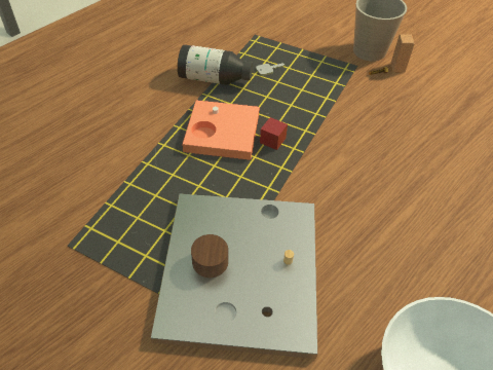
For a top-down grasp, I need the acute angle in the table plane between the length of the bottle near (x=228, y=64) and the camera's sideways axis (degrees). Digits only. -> 13
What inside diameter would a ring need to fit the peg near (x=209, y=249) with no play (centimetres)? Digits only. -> 4
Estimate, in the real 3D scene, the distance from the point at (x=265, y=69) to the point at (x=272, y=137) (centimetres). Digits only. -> 19
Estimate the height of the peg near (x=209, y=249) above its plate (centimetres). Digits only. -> 3
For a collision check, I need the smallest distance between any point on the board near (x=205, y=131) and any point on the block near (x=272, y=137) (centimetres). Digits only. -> 1
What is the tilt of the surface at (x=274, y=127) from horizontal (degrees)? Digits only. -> 1
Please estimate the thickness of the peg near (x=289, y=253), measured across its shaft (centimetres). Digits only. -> 1
